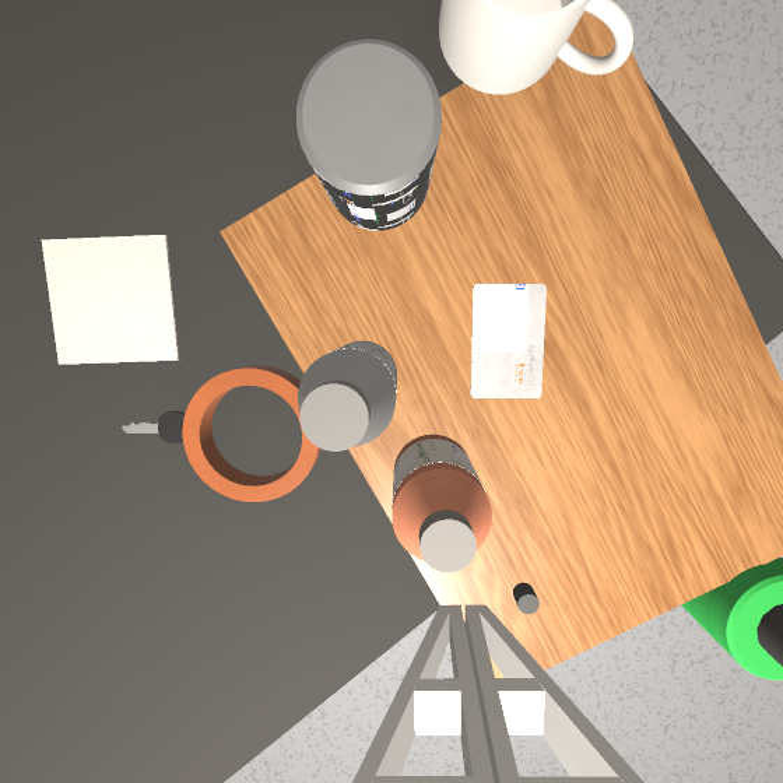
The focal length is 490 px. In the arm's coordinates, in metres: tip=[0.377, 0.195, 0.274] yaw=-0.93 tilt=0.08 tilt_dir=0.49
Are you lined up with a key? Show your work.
Key: at (164, 427)
Going straight down, the gripper lands at: (416, 395)
Error right in the image ≈ -0.197 m
Error up in the image ≈ -0.019 m
Image right, in the arm's axes = (cos(yaw), sin(yaw)) = (cos(-0.93), sin(-0.93)) = (0.598, -0.802)
Image up, in the arm's axes = (-sin(yaw), cos(yaw)) = (0.802, 0.598)
Move = error right × image right + error up × image up = -0.197 × (0.598, -0.802) + (-0.019) × (0.802, 0.598) = (-0.133, 0.147) m
Target = tip + move = (0.377, 0.195) + (-0.133, 0.147) = (0.244, 0.342) m
Distance to move = √((-0.133)² + 0.147²) = 0.198 m
Lined up (within 0.02 m)? 0.198 ≥ 0.02, so no
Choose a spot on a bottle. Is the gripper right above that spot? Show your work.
Bottle: at (343, 403)
Going straight down, the gripper lands at: (416, 395)
Error right in the image ≈ -0.036 m
Error up in the image ≈ 0.023 m
Image right, in the arm's axes = (cos(yaw), sin(yaw)) = (cos(-0.93), sin(-0.93)) = (0.598, -0.802)
Image up, in the arm's axes = (-sin(yaw), cos(yaw)) = (0.802, 0.598)
Move = error right × image right + error up × image up = -0.036 × (0.598, -0.802) + 0.023 × (0.802, 0.598) = (-0.003, 0.043) m
Target = tip + move = (0.377, 0.195) + (-0.003, 0.043) = (0.374, 0.238) m
Distance to move = √((-0.003)² + 0.043²) = 0.043 m
Lined up (within 0.02 m)? 0.043 ≥ 0.02, so no
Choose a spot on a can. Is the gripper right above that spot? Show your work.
Can: at (371, 130)
Going straight down, the gripper lands at: (416, 395)
Error right in the image ≈ -0.023 m
Error up in the image ≈ 0.152 m
Image right, in the arm's axes = (cos(yaw), sin(yaw)) = (cos(-0.93), sin(-0.93)) = (0.598, -0.802)
Image up, in the arm's axes = (-sin(yaw), cos(yaw)) = (0.802, 0.598)
Move = error right × image right + error up × image up = -0.023 × (0.598, -0.802) + 0.152 × (0.802, 0.598) = (0.108, 0.109) m
Target = tip + move = (0.377, 0.195) + (0.108, 0.109) = (0.485, 0.304) m
Distance to move = √(0.108² + 0.109²) = 0.153 m
Lined up (within 0.02 m)? 0.153 ≥ 0.02, so no
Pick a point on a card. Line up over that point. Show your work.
Card: at (508, 340)
Going straight down, the gripper lands at: (416, 395)
Error right in the image ≈ 0.070 m
Error up in the image ≈ 0.040 m
Image right, in the arm's axes = (cos(yaw), sin(yaw)) = (cos(-0.93), sin(-0.93)) = (0.598, -0.802)
Image up, in the arm's axes = (-sin(yaw), cos(yaw)) = (0.802, 0.598)
Move = error right × image right + error up × image up = 0.070 × (0.598, -0.802) + 0.040 × (0.802, 0.598) = (0.074, -0.032) m
Target = tip + move = (0.377, 0.195) + (0.074, -0.032) = (0.451, 0.163) m
Distance to move = √(0.074² + (-0.032)²) = 0.081 m
Lined up to begin with (within 0.02 m)? 0.081 ≥ 0.02, so no
